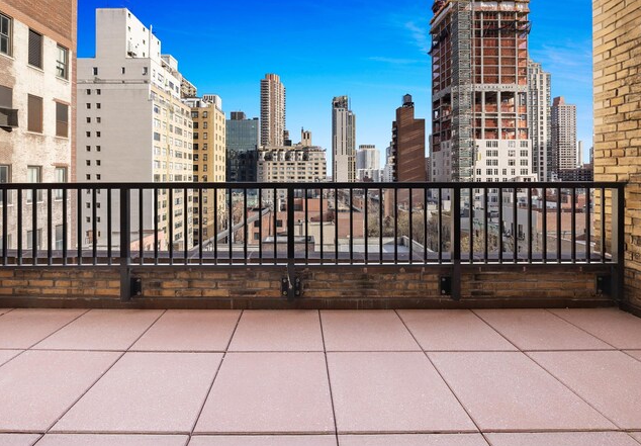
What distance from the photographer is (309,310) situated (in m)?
3.03

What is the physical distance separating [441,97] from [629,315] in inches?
3268

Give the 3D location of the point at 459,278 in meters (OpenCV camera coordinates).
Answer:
(1.08, 0.43, 3.08)

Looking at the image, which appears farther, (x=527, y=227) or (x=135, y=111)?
(x=135, y=111)

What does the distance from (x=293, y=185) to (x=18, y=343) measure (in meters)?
2.01

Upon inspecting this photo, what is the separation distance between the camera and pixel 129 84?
48.7 metres

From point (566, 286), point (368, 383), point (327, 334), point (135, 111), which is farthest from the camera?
point (135, 111)

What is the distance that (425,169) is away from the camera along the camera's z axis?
7255cm

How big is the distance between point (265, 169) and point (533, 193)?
6166 centimetres

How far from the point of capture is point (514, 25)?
2863 inches

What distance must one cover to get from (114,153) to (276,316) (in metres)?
53.8

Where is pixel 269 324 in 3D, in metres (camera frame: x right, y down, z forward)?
(-0.35, 0.70, 2.74)

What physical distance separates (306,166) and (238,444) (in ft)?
209

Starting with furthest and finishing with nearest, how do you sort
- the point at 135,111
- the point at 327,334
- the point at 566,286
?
the point at 135,111, the point at 566,286, the point at 327,334

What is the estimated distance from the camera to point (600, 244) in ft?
10.9

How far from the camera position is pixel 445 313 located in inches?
118

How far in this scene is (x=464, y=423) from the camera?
5.07 feet

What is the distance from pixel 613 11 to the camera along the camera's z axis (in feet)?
10.1

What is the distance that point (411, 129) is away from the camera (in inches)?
2593

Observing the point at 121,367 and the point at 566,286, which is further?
the point at 566,286

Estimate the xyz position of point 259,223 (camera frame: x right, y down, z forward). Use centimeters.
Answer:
(-49, 0, 319)

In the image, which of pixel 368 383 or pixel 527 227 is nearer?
pixel 368 383

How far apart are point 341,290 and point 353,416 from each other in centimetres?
151
